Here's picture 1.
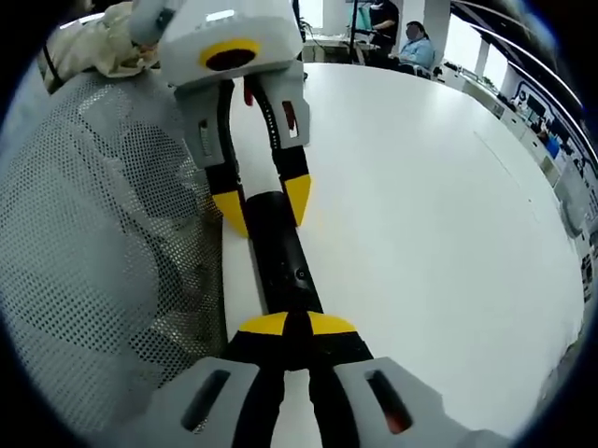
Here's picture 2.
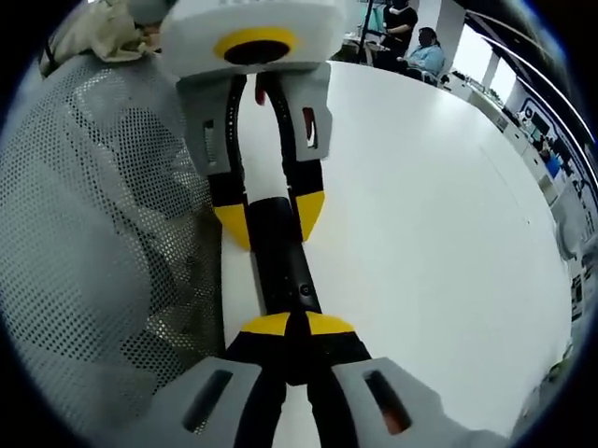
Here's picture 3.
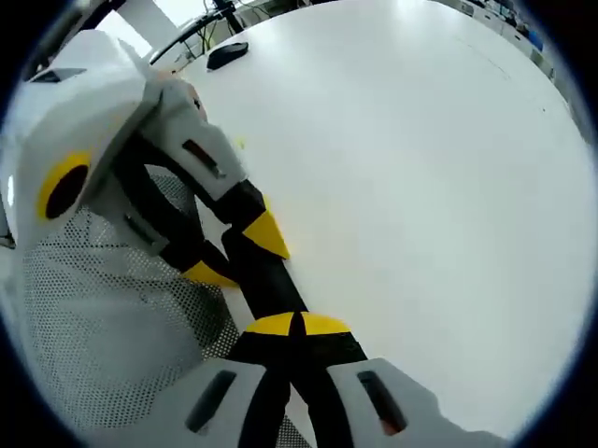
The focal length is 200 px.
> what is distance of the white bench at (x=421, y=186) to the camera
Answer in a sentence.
It's 13.3 cm away.
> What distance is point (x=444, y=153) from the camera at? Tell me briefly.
13.1 cm or so.
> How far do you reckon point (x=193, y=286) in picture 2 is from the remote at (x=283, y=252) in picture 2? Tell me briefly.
8.3 cm or so.
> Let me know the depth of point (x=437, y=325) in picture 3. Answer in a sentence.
Point (x=437, y=325) in picture 3 sits about 10.4 cm away.
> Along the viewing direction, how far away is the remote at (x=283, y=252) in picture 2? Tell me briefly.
Depth: 14.8 cm.
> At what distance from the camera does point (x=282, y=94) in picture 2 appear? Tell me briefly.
9.7 cm from the camera.
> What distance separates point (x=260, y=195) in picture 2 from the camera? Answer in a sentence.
It's 19.2 cm away.
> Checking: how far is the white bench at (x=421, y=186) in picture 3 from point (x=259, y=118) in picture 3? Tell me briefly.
~18.6 cm
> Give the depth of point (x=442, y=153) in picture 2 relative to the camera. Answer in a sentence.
The camera is 26.0 cm from point (x=442, y=153) in picture 2.
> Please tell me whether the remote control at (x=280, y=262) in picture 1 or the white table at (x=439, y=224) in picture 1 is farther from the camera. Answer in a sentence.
The white table is further.
